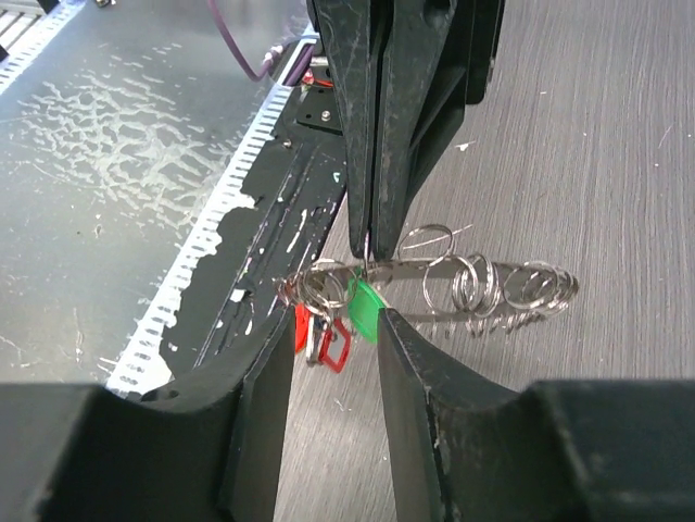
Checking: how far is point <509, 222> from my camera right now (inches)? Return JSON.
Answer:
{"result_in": 15.9}
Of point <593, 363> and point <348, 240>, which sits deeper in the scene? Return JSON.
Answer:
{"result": "point <348, 240>"}
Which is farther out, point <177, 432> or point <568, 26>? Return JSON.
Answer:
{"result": "point <568, 26>"}
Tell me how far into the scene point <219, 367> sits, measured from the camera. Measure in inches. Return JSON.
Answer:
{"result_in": 3.6}
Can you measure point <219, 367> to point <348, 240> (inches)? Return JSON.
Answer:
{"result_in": 12.5}
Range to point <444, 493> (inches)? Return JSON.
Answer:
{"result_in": 2.5}
